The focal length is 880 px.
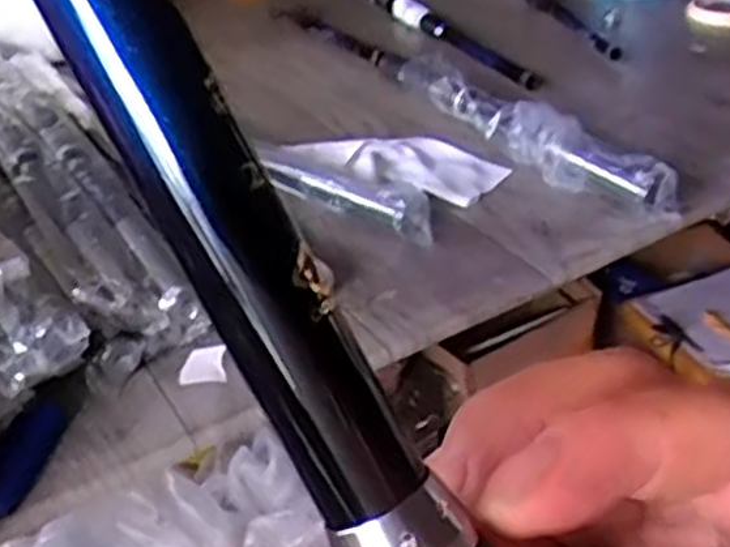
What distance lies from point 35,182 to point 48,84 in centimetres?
25.6

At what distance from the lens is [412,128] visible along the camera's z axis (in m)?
0.75

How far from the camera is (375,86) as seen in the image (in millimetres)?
819

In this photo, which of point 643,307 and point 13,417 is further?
point 643,307

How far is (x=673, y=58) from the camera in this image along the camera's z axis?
0.81 metres

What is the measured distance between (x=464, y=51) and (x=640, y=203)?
1.107 feet

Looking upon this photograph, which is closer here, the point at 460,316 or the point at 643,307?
the point at 460,316

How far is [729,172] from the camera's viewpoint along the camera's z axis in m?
0.67

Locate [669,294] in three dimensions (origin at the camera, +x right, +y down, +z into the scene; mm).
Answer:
(491, 34, 1389)

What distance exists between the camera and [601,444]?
120mm

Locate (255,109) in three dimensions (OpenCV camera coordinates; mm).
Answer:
(-103, -154, 833)

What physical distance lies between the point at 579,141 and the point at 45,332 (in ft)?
1.29

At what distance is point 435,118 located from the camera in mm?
763

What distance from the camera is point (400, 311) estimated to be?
1.799 ft

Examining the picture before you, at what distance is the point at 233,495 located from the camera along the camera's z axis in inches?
41.14

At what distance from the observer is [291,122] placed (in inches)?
31.73

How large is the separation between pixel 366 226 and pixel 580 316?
0.82 metres

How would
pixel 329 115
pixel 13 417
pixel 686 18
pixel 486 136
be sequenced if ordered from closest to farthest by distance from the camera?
pixel 13 417 → pixel 486 136 → pixel 329 115 → pixel 686 18

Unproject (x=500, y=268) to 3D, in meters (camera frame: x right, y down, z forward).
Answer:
(0.090, -0.003, 0.577)

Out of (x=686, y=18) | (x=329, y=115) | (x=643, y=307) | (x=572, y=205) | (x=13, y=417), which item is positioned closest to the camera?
(x=13, y=417)

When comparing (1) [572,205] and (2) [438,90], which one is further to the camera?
(2) [438,90]

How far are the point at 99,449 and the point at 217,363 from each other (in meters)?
0.08

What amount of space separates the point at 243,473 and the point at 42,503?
598 mm
